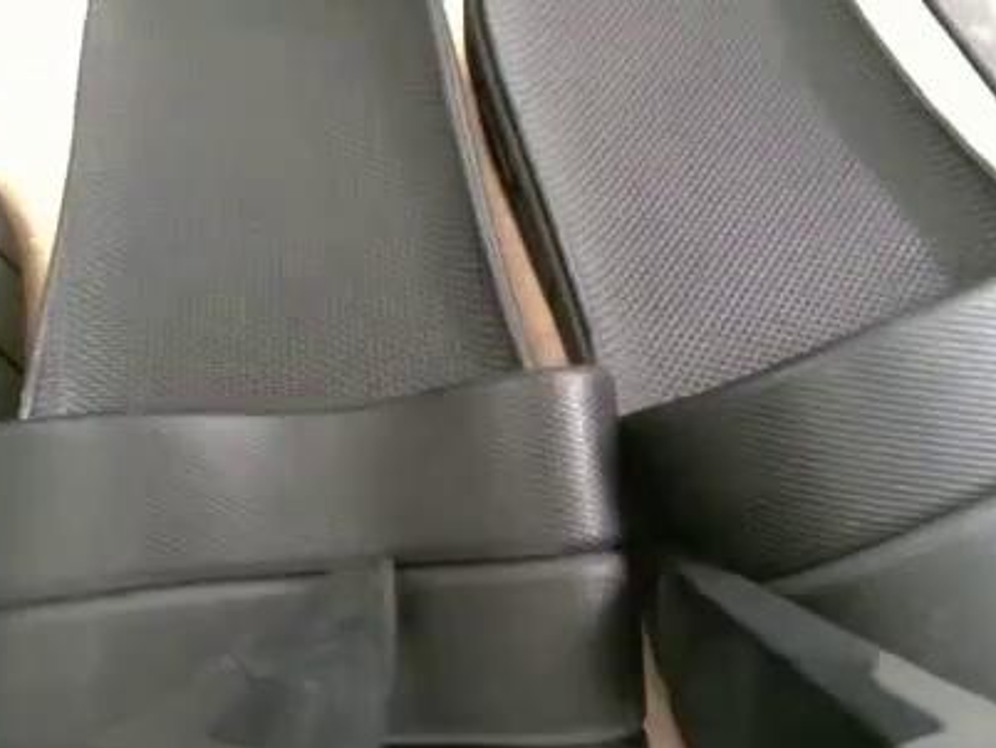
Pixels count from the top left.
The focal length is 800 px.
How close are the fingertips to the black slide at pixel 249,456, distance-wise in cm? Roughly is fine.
4 centimeters.
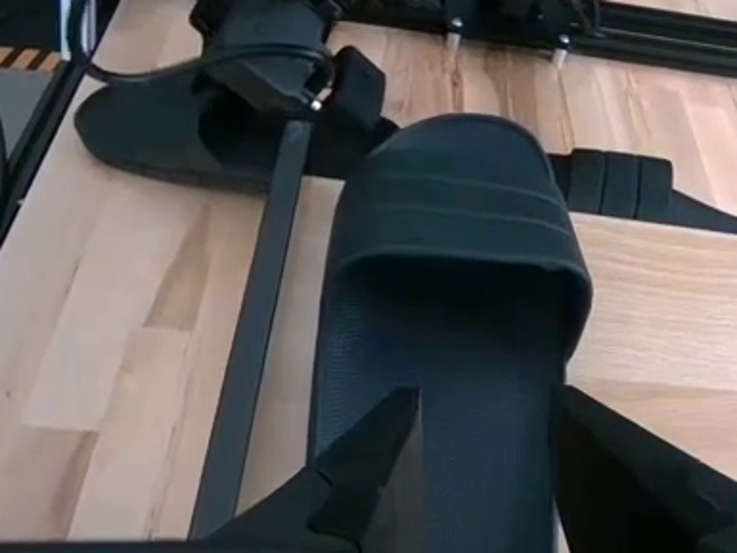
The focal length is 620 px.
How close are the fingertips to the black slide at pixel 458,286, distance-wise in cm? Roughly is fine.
12 centimeters.
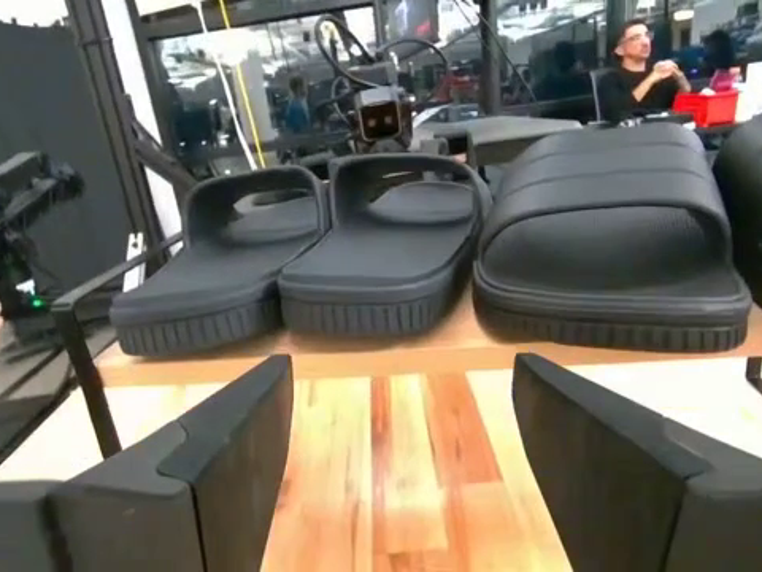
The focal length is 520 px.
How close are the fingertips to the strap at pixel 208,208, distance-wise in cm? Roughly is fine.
26 centimeters.
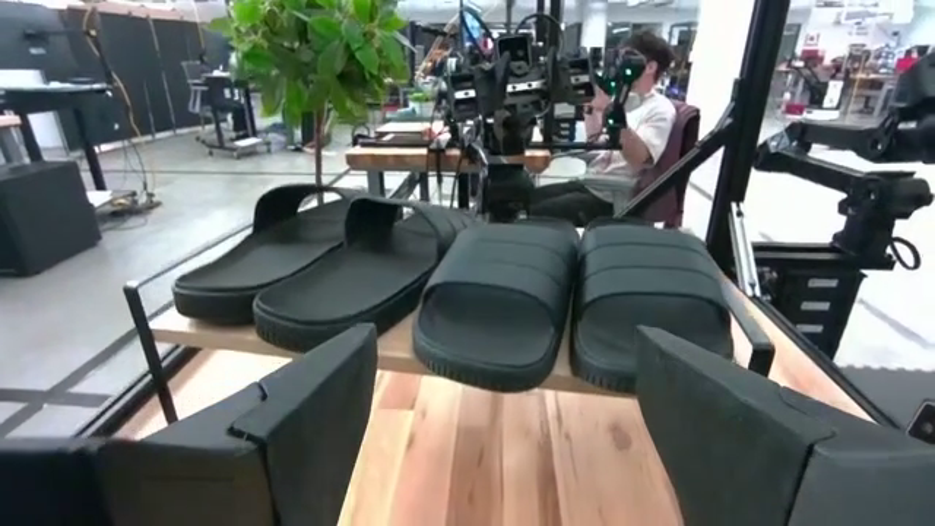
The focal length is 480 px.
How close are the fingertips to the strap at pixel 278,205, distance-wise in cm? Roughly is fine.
41 centimeters.
